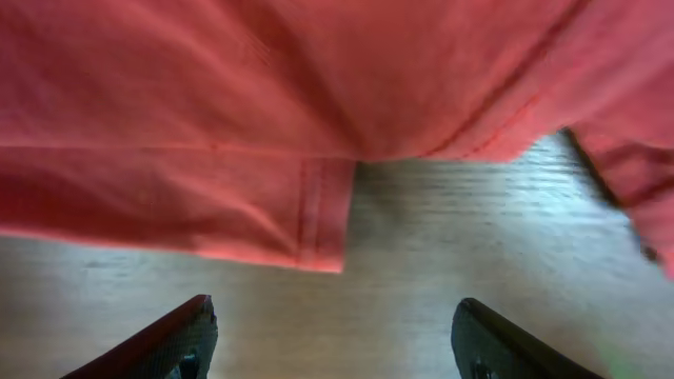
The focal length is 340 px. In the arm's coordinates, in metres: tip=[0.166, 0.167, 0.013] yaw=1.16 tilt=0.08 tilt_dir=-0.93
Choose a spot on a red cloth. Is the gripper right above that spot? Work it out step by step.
Red cloth: at (197, 110)
Spot straight below the gripper: (336, 262)
Gap right in the picture ≈ -0.039 m
Gap up in the picture ≈ 0.050 m
Picture right, in the arm's axes = (cos(yaw), sin(yaw)) = (cos(1.16), sin(1.16)) = (0.399, 0.917)
Picture up, in the arm's axes = (-sin(yaw), cos(yaw)) = (-0.917, 0.399)
Move = gap right × picture right + gap up × picture up = -0.039 × (0.399, 0.917) + 0.050 × (-0.917, 0.399) = (-0.061, -0.016) m
New position = tip + move = (0.166, 0.167) + (-0.061, -0.016) = (0.105, 0.151) m
Distance to move = √((-0.061)² + (-0.016)²) = 0.063 m
Lined up (within 0.02 m)? 0.063 ≥ 0.02, so no
